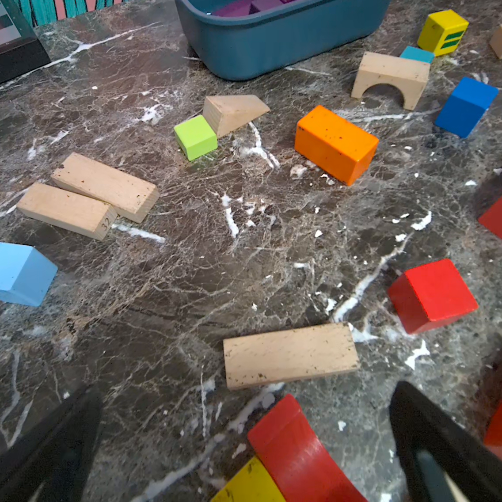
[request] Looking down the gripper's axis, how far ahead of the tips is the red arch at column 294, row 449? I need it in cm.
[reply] 2.3 cm.
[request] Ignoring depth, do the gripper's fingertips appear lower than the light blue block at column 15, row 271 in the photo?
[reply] Yes.
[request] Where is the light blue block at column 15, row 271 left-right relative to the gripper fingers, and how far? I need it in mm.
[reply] Left: 144 mm.
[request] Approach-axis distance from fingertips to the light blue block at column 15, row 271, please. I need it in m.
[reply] 0.094 m.
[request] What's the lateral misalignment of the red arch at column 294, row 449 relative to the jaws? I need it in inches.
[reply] Right: 1.0 in.
